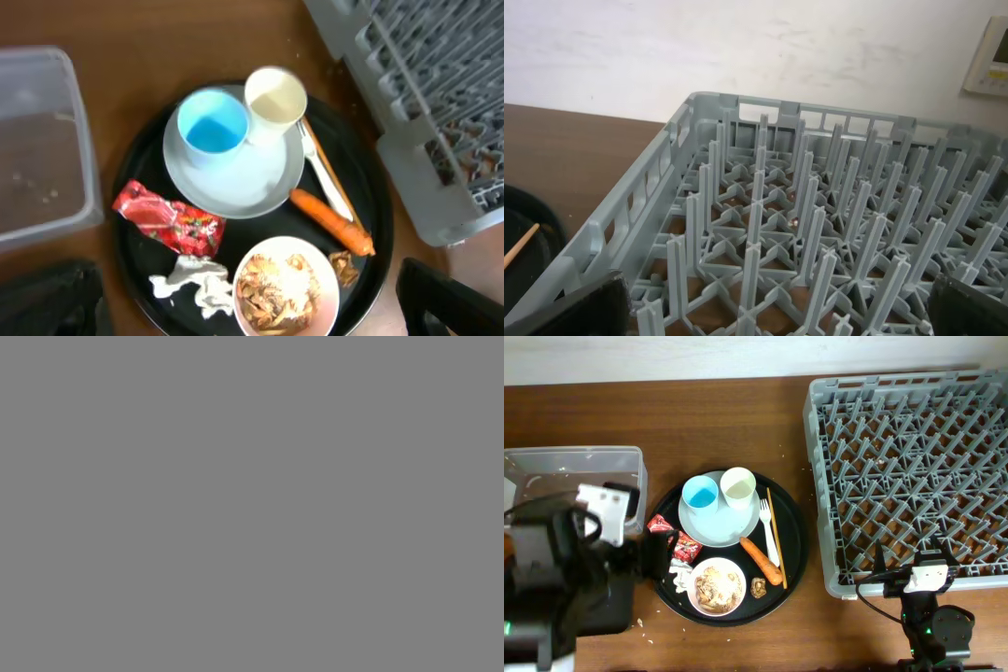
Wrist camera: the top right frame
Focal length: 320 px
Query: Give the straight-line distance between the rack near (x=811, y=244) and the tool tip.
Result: 19 cm
